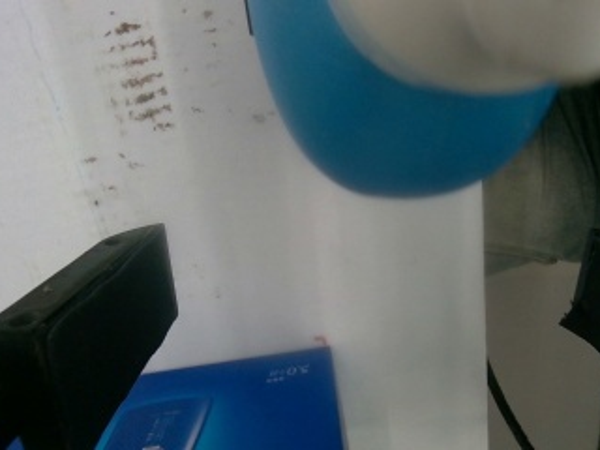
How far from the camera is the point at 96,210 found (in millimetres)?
316

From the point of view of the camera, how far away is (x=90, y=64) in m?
0.287

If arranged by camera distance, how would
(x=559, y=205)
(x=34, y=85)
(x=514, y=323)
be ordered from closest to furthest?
(x=34, y=85) < (x=559, y=205) < (x=514, y=323)

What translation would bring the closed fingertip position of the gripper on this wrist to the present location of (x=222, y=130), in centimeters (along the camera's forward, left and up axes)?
(18.7, 7.4, 7.6)

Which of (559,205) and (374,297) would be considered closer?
(374,297)

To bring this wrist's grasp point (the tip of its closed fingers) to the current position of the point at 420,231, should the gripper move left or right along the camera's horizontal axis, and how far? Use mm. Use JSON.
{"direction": "right", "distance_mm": 79}

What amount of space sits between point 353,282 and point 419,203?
0.083 metres

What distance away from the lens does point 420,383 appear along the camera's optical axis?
1.190 feet

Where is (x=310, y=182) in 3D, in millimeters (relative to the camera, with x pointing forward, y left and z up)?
(310, -9, 32)

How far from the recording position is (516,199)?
0.429m

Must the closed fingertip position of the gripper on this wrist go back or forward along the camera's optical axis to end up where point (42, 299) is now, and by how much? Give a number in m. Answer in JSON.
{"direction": "back", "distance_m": 0.045}

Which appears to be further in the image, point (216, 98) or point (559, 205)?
point (559, 205)

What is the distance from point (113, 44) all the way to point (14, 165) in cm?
11.4

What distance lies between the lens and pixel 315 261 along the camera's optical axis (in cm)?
32.8

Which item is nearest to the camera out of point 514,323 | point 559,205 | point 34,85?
point 34,85

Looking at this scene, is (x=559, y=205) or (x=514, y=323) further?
(x=514, y=323)

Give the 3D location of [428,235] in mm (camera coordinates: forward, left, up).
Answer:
(322, -104, -8)

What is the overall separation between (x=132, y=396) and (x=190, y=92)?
0.777 ft

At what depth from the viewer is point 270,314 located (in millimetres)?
341

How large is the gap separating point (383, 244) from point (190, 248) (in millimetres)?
152

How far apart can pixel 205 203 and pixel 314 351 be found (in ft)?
0.495

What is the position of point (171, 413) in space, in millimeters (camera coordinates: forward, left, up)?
(302, 92, -137)

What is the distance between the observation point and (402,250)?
326mm

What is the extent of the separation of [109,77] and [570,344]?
1364mm

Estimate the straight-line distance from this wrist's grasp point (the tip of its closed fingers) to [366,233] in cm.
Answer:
21.2

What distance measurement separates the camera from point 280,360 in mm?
338

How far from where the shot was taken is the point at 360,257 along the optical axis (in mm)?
327
